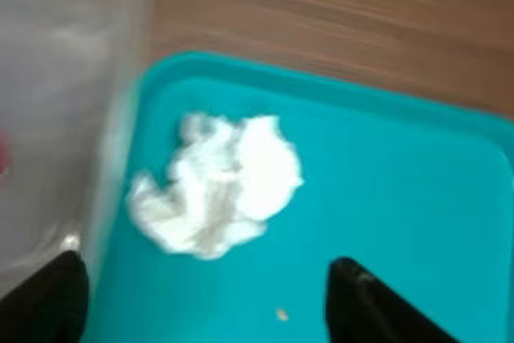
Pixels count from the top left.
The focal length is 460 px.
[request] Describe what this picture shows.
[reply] A crumpled white tissue and a tiny pale scrap lie on a teal tray on a wood-grain surface, with a clear or greyish container at the left and dark gripper fingers at the bottom.
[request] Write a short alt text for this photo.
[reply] A blurry view of a crumpled white tissue on a teal tray, seen past dark gripper fingers.
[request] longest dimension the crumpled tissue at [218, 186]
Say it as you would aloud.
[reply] Ten centimetres.
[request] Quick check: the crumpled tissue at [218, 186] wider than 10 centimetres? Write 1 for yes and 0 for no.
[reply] 0
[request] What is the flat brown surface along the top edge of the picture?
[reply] A wood-grain surface
